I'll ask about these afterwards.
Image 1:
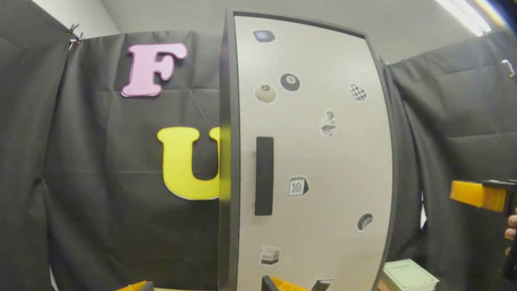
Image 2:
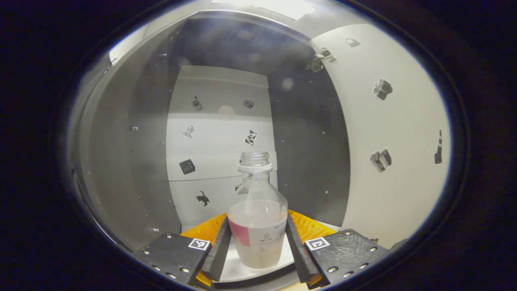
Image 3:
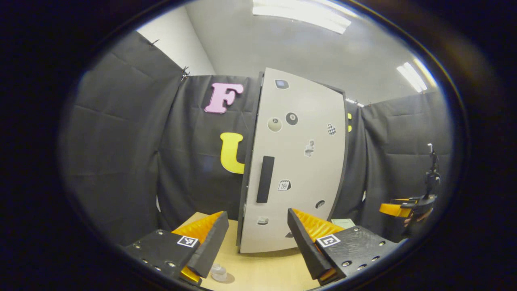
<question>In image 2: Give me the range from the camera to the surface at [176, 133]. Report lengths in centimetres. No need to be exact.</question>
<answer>10 centimeters</answer>
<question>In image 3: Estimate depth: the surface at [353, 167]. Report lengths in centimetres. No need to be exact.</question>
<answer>60 centimeters</answer>
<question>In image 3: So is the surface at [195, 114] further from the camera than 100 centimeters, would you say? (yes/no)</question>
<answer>no</answer>
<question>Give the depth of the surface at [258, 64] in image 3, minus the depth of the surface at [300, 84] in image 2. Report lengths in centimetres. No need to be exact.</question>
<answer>117 centimeters</answer>
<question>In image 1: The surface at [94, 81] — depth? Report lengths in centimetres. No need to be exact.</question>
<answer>74 centimeters</answer>
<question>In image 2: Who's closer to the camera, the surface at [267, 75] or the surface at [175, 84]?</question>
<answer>the surface at [175, 84]</answer>
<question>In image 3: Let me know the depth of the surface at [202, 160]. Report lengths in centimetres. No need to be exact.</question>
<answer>57 centimeters</answer>
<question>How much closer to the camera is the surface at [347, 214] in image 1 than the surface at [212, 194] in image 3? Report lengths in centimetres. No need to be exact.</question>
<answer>13 centimeters</answer>
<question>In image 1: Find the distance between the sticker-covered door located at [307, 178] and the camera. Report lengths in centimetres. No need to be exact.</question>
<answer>42 centimeters</answer>
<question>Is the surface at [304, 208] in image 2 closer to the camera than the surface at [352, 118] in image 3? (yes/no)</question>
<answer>yes</answer>
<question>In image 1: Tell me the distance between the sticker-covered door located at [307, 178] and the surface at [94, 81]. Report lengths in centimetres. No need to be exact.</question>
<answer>90 centimeters</answer>
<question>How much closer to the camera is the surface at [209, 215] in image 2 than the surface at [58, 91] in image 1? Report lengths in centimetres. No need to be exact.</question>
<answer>58 centimeters</answer>
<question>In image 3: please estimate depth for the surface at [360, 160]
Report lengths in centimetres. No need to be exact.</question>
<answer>60 centimeters</answer>
